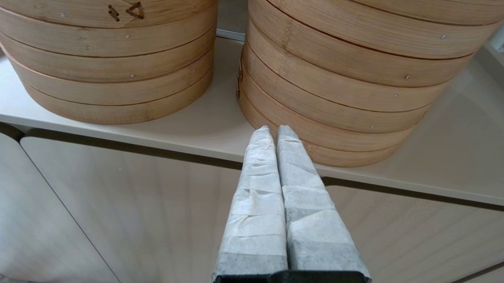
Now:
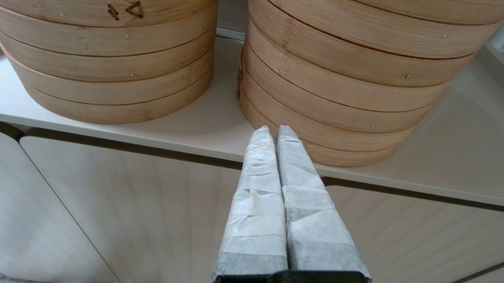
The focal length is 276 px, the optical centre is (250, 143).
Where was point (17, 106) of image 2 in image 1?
[18, 106]
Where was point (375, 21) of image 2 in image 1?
[375, 22]
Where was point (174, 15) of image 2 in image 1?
[174, 16]
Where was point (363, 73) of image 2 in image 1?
[362, 74]
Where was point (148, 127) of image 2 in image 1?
[148, 127]
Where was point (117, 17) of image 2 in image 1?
[117, 18]
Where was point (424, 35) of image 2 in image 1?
[423, 36]
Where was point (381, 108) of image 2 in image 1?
[381, 108]
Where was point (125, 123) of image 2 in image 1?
[125, 123]
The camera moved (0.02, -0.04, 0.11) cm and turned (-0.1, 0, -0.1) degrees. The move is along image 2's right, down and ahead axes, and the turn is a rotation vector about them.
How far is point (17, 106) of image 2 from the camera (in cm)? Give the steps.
Match in image 1: (18, 106)
Lens distortion: small
With the camera's turn undone = (18, 106) rotated by (0.1, 0, 0.1) degrees = (18, 105)
Disparity in x = 18 - 17 = 1 px, too small to triangulate
Depth ~ 37.5 cm
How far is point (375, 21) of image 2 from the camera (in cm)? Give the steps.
Match in image 1: (375, 22)
Lens distortion: small
With the camera's turn undone = (375, 22) rotated by (0.1, 0, 0.1) degrees = (375, 22)
Disparity in y = 22 - 21 = 1 px, too small to triangulate
Depth ~ 22.5 cm
